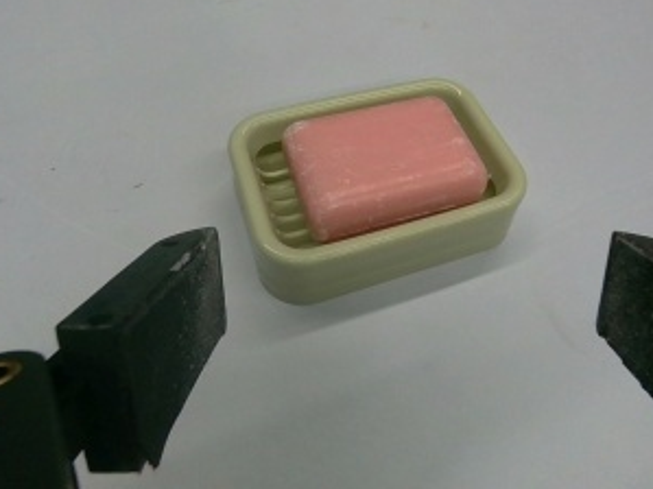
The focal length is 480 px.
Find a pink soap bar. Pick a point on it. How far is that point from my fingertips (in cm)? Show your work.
Where the fingertips would meet: pixel (405, 258), depth ≈ 11.4 cm
Pink soap bar: pixel (383, 162), depth ≈ 19.4 cm
Ahead = object depth - fingertip depth = 19.4 - 11.4 = 8.0 cm
Right of the fingertips ≈ -0.2 cm
Down from the fingertips ≈ -3.4 cm
Straight-line distance = √(ahead² + right² + down²) = √(8.0² + (-0.2)² + (-3.4)²) = 8.7 cm
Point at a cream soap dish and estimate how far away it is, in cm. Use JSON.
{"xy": [372, 256], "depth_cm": 19.2}
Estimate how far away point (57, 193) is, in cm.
22.5
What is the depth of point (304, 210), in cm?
19.0
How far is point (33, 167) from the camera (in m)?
0.232
